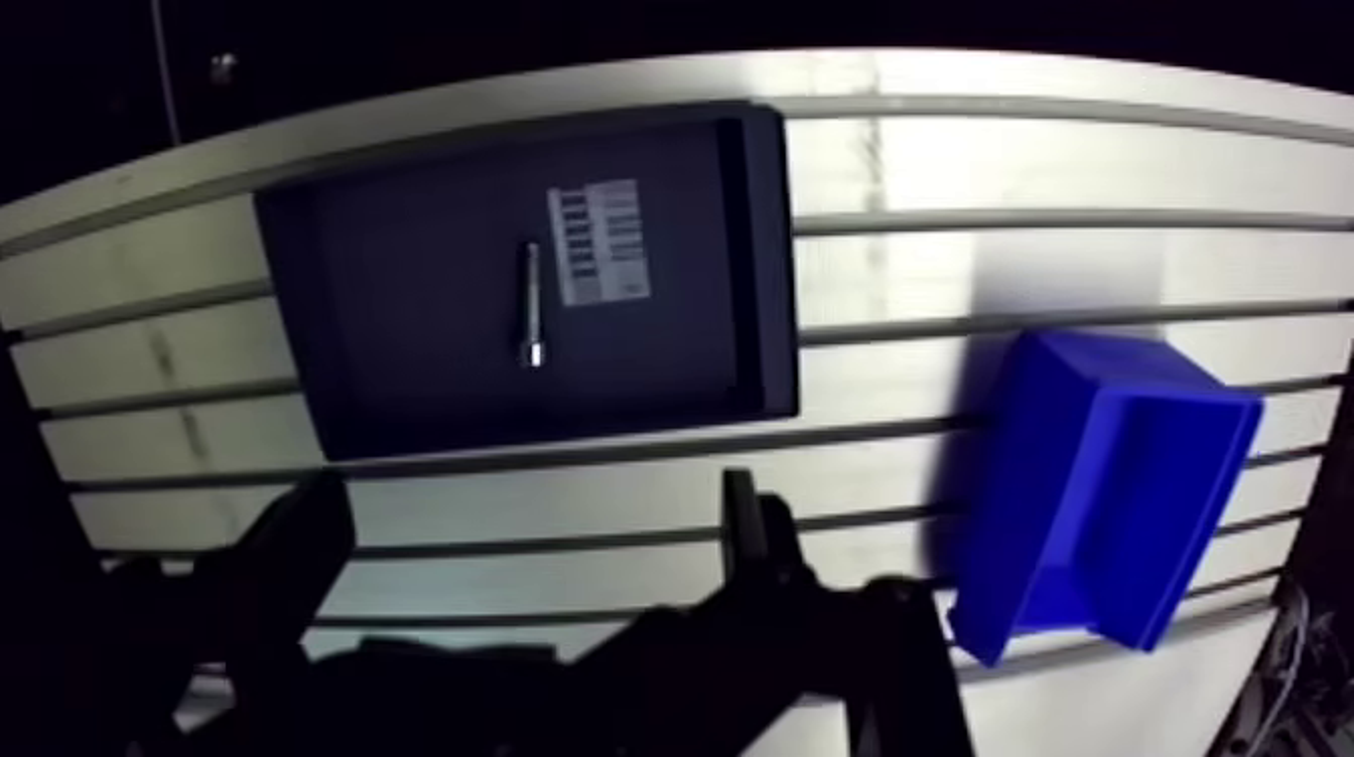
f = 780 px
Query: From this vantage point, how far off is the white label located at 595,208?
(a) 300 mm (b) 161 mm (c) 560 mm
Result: a
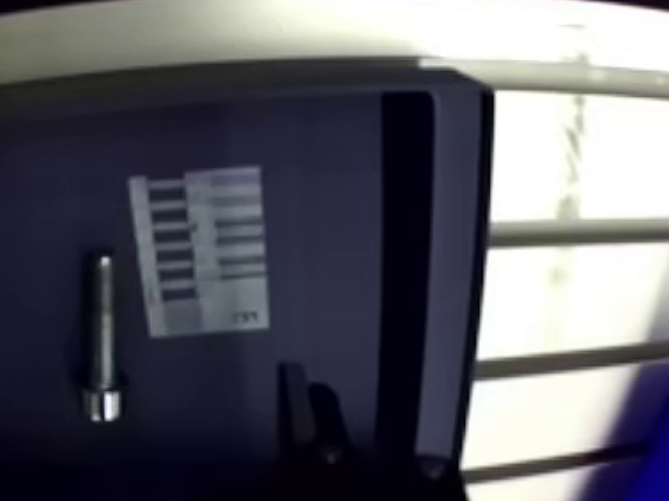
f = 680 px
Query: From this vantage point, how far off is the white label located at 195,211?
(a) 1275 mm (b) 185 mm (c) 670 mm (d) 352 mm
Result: b
